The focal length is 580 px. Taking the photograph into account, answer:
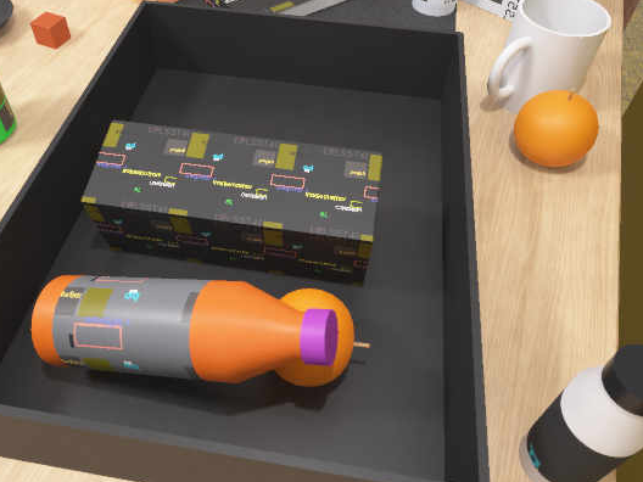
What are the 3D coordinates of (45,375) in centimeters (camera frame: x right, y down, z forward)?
(-18.0, 8.8, 37.4)

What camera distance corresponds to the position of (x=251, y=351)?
0.31 metres

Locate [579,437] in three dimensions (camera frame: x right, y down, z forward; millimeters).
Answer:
(128, 98, 304)

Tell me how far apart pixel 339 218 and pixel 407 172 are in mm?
157

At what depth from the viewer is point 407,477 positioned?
28.0cm

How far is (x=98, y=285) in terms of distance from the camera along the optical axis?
339 millimetres

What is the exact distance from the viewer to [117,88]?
0.50m

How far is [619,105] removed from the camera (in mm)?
596

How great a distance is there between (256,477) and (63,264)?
9.05 inches

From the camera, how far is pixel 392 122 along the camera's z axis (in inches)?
21.86

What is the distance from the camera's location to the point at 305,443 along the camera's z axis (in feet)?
1.18

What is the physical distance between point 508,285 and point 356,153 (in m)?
0.16

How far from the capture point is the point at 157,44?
1.862 ft

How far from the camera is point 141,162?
1.286ft

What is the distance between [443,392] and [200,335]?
6.70 inches

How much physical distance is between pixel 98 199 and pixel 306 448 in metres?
0.21

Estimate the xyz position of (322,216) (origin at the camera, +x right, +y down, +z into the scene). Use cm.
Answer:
(0.0, -1.6, 37.8)
